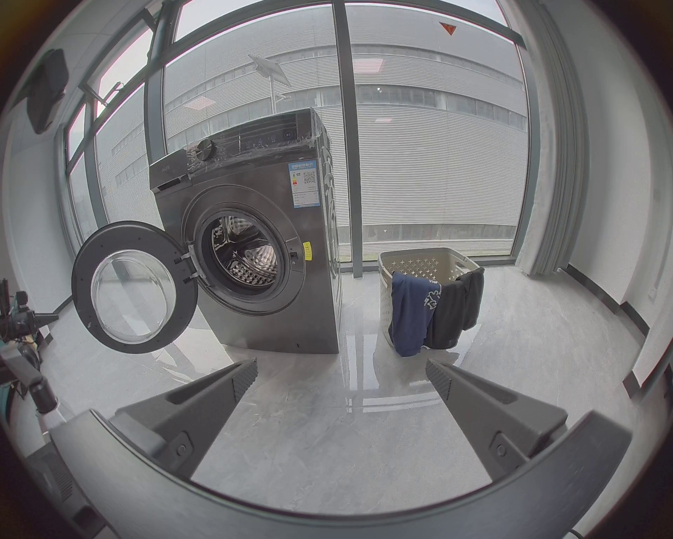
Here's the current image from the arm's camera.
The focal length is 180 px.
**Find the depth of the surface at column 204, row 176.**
The depth is 0.399 m.

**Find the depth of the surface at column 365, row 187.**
The depth is 1.134 m.

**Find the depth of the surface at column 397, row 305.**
The depth is 0.549 m.

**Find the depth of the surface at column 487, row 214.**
The depth is 1.156 m.

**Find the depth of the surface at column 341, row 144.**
The depth is 0.947 m.

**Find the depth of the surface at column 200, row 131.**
The depth is 0.904 m.

